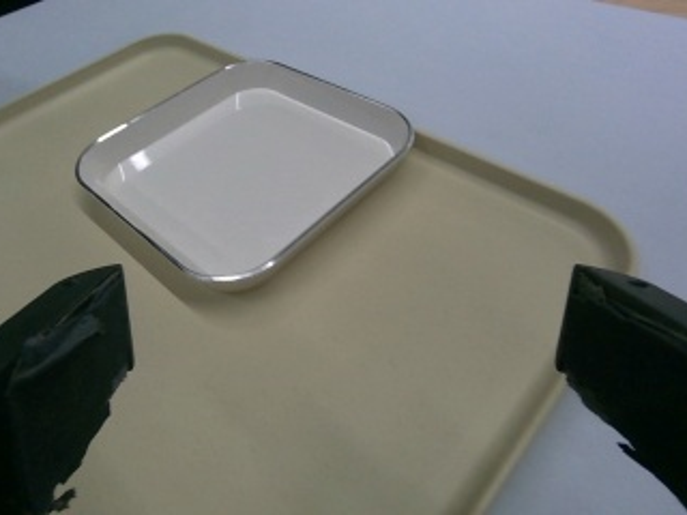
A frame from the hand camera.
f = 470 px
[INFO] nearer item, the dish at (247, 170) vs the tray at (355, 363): The tray.
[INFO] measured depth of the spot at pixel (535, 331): 7.6 inches.
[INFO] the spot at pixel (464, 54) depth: 13.4 inches.
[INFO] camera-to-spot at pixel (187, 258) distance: 9.0 inches.
